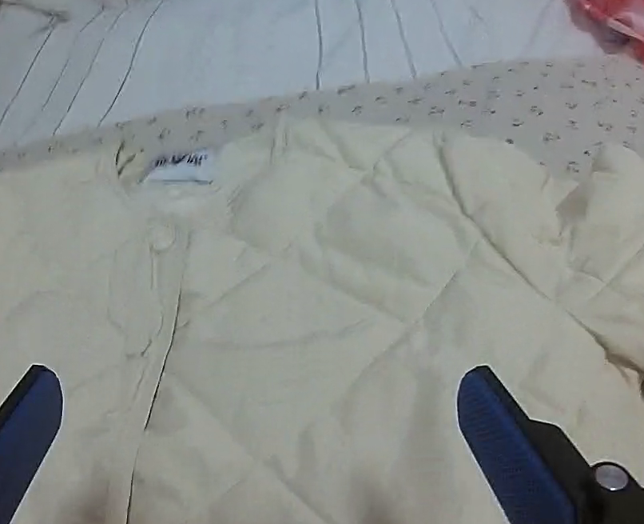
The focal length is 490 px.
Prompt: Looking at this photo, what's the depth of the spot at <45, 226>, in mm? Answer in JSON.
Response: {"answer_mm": 347}

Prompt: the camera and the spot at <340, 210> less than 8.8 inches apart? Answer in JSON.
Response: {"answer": false}

